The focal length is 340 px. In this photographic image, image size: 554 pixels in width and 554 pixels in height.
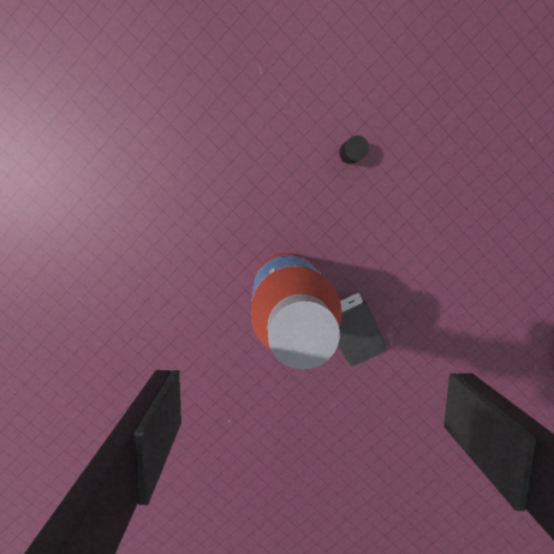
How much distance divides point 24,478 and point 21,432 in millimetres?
42

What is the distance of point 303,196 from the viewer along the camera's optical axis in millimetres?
237

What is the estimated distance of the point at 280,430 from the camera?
269mm

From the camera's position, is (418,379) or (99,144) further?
(418,379)

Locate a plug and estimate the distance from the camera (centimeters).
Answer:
(358, 331), 24.8 centimeters

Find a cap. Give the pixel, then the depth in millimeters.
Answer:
(353, 149), 217 millimeters

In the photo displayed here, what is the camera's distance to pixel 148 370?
0.26 m

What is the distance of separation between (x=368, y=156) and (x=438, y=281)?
0.10m

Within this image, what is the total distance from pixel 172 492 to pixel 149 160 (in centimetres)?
25.7

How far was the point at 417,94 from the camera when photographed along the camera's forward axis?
22.9cm

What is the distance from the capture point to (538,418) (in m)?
0.28

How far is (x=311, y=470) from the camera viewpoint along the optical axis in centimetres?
27.6

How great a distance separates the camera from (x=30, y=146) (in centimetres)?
22.3

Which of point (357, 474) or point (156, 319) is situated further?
point (357, 474)

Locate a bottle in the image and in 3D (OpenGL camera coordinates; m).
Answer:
(296, 311), at (0.008, -0.014, -0.143)

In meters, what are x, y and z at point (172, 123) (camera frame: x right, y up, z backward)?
(-0.069, 0.102, -0.225)

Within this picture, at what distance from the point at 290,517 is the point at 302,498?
2.1 centimetres

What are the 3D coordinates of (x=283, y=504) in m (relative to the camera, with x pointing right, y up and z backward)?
(0.004, -0.185, -0.281)

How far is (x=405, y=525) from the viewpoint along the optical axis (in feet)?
0.95
